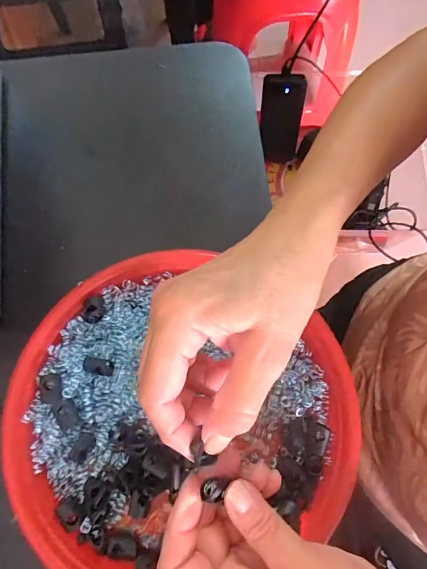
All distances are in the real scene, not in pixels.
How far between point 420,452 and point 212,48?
0.393 metres

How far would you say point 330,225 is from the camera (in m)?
0.202

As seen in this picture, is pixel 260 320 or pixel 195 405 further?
pixel 195 405

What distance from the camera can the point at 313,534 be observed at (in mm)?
255

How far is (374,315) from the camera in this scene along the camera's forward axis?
1.286 feet

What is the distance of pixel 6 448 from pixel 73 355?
7.8 centimetres

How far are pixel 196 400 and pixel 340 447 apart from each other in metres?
0.123

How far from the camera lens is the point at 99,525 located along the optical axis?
26.2 cm

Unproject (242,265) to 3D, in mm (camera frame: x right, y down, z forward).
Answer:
(14, -9, 192)

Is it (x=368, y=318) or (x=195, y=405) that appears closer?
(x=195, y=405)

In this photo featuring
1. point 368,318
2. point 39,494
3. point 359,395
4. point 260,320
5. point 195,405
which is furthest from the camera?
point 368,318

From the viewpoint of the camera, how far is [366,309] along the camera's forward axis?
1.348 ft

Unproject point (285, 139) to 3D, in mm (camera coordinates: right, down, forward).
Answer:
(137, -275, 750)

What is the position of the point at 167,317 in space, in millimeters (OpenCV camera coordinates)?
(-21, 15, 181)

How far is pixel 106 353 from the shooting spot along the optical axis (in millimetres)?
283

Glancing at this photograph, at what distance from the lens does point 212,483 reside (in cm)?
20.4

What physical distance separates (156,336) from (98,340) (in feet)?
0.396

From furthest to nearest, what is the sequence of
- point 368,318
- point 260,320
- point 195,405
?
point 368,318 > point 195,405 > point 260,320

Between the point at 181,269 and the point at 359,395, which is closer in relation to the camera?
the point at 181,269

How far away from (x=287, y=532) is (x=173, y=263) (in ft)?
0.625

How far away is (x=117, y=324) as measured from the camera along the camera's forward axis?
0.291 metres

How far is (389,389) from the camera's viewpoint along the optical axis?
1.063 ft

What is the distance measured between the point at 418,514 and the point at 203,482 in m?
0.207
